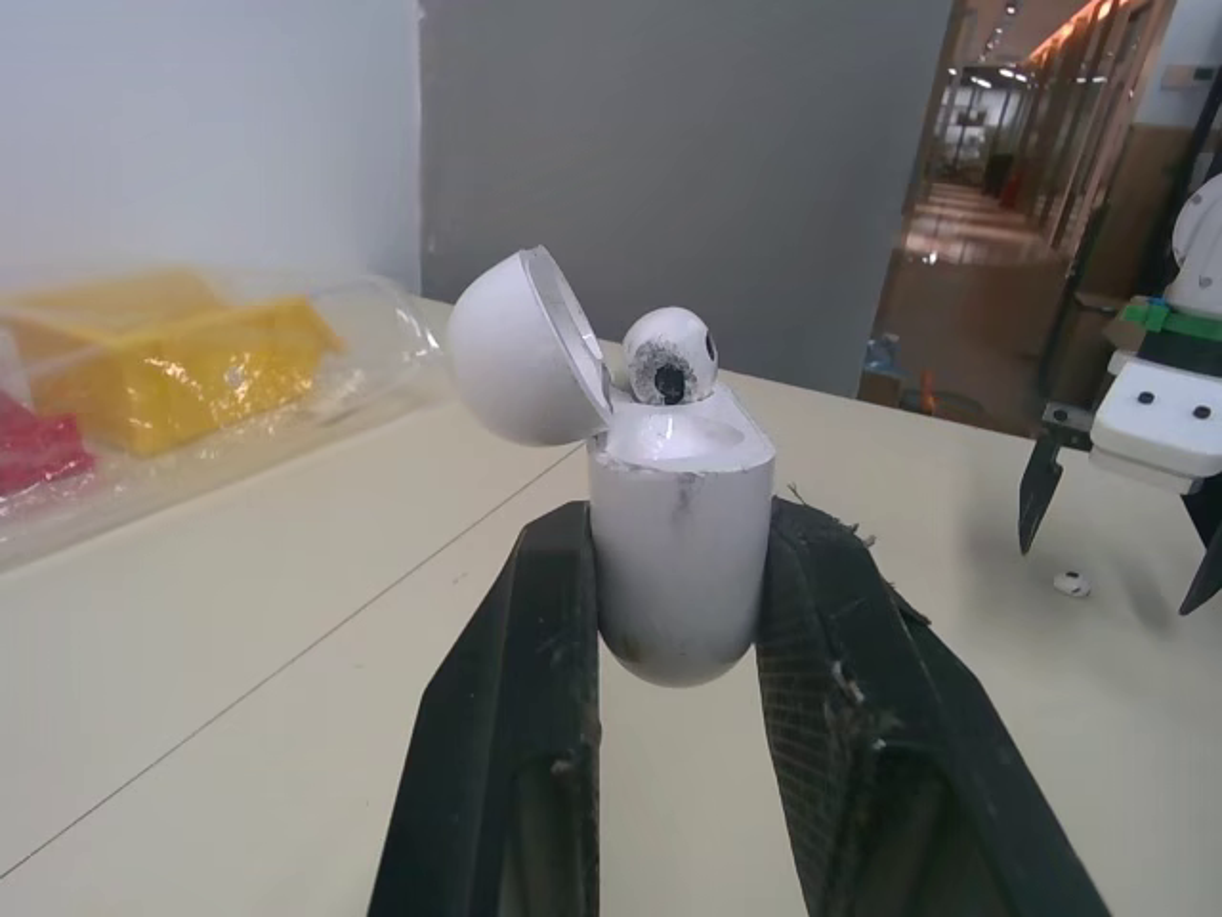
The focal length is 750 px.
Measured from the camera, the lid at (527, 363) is 7 cm away.
